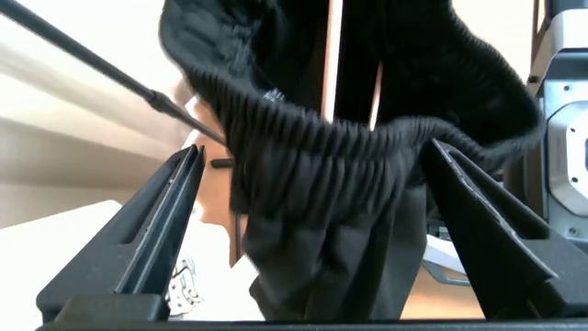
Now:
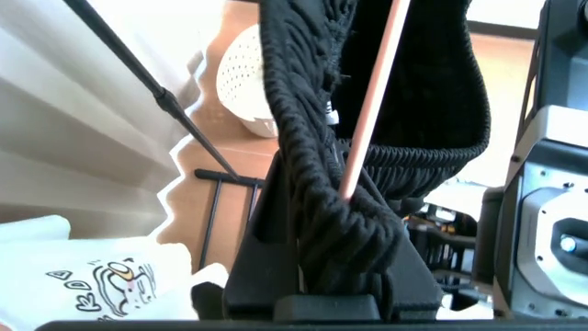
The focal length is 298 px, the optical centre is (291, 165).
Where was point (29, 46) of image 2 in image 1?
[17, 80]
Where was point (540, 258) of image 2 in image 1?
[575, 180]
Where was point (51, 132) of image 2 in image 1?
[64, 158]
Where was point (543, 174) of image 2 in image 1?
[566, 88]
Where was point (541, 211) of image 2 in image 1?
[569, 130]
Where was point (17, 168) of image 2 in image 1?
[44, 199]
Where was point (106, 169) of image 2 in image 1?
[125, 180]
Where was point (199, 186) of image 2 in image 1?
[219, 175]
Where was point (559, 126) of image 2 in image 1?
[579, 31]
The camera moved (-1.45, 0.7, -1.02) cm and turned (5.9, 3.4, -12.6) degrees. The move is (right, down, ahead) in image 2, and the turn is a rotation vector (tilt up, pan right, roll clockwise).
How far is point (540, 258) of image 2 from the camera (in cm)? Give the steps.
Same point in image 1: (575, 180)
Lens distortion: small
Without the rotation = (575, 180) rotated by (-5.9, -3.4, 12.6) degrees = (536, 267)
Shift in y = 267 − 258 = 9 px, too small to triangulate
Estimated depth ≈ 37.8 cm
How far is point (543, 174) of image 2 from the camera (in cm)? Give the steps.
Same point in image 1: (566, 88)
Lens distortion: small
Without the rotation = (566, 88) rotated by (-5.9, -3.4, 12.6) degrees = (539, 179)
Shift in y = 179 − 174 = 5 px, too small to triangulate
Estimated depth ≈ 41.7 cm
